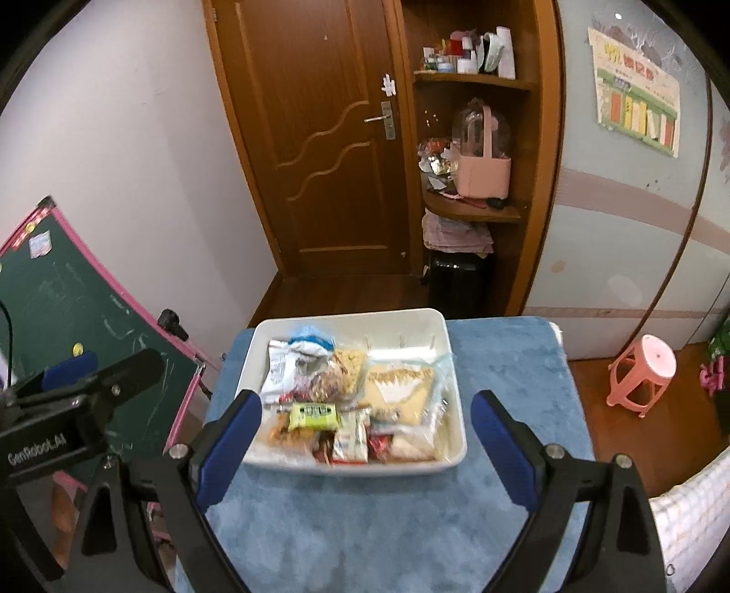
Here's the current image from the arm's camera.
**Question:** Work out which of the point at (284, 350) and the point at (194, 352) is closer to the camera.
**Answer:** The point at (284, 350)

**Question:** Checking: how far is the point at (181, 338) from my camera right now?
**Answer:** Around 65 centimetres

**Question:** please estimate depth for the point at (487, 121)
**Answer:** Around 62 centimetres

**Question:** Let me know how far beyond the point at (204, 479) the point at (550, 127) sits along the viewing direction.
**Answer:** Around 39 centimetres

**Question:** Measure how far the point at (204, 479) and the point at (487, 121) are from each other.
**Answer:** Around 93 centimetres

